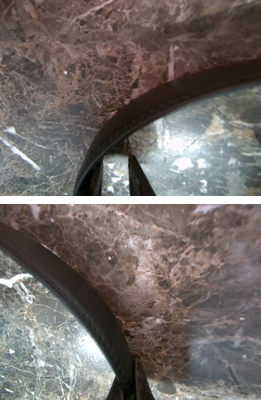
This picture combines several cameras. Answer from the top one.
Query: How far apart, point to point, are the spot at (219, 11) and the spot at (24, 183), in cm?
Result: Approximately 19.4 cm.
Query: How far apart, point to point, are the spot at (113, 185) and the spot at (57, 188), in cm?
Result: Approximately 5.3 cm.
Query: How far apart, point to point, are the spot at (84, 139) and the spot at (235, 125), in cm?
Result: Approximately 10.7 cm.
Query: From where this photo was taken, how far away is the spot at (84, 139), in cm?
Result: About 9.3 cm from the camera.
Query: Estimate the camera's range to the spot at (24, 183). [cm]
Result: 10.5 cm from the camera.
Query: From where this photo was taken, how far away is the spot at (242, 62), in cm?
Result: Estimated at 8.0 cm.
